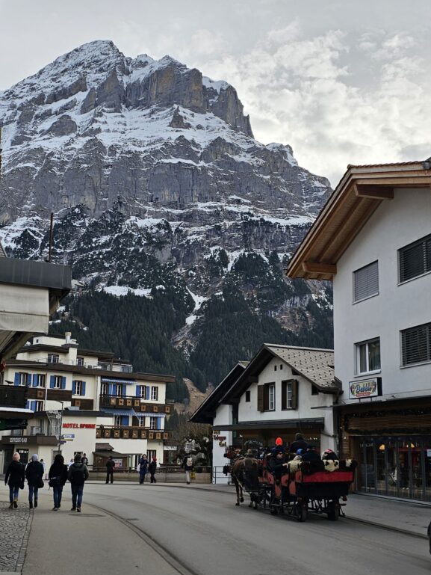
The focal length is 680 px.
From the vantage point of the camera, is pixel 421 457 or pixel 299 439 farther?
pixel 421 457

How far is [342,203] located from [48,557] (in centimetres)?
1963

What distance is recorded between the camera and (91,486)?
1438 inches

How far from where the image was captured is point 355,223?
28.4 meters

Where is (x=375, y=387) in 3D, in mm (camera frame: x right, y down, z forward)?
(5992, 3753, 25187)

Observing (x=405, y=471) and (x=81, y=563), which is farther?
(x=405, y=471)

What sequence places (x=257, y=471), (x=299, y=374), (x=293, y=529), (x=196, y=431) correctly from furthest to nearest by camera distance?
(x=196, y=431), (x=299, y=374), (x=257, y=471), (x=293, y=529)

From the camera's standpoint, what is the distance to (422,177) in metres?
22.6

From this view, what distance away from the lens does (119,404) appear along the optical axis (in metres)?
69.7

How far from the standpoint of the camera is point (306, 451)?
58.8 feet

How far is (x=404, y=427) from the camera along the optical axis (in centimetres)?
2397

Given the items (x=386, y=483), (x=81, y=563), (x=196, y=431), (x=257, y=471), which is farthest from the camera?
(x=196, y=431)

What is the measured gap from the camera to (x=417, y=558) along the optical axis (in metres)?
12.3

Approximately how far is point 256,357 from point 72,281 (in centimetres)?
2430

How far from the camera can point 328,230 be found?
94.4 feet

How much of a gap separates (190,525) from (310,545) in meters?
4.17

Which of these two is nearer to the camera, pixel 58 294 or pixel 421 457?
pixel 58 294

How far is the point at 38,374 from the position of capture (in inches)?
2545

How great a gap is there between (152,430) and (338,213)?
168 feet

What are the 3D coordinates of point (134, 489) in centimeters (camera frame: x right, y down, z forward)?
(-405, 1003, 3318)

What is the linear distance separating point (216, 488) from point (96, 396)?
37.0m

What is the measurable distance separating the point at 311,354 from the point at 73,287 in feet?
79.1

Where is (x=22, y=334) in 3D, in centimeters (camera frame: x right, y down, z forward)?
(-395, 96, 1376)
